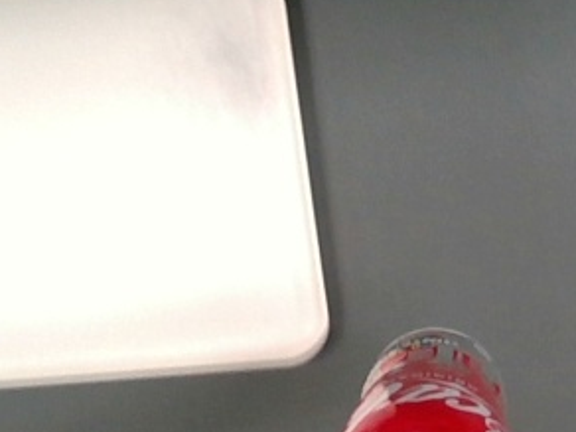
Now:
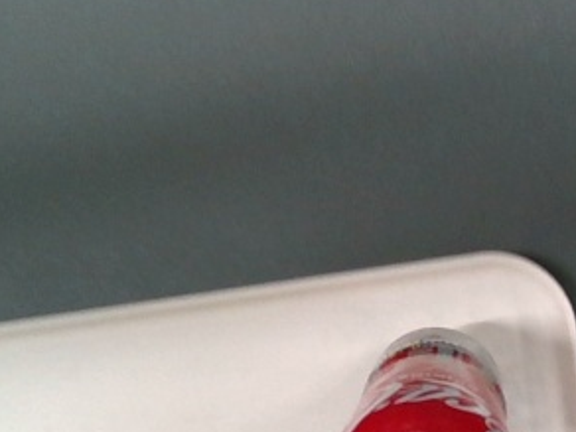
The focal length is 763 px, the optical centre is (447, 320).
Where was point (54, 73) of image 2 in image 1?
out of view
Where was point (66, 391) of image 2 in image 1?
out of view
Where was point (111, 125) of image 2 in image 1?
out of view
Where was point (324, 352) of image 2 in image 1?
[122, 22]
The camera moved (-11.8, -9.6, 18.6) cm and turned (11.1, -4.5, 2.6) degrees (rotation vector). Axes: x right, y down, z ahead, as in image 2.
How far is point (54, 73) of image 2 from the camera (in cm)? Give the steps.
Same point in image 1: out of view, so can't triangulate
Depth by eye: about 32.7 cm
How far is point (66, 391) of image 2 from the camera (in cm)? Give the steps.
Same point in image 1: out of view, so can't triangulate
Depth by eye: about 34.1 cm
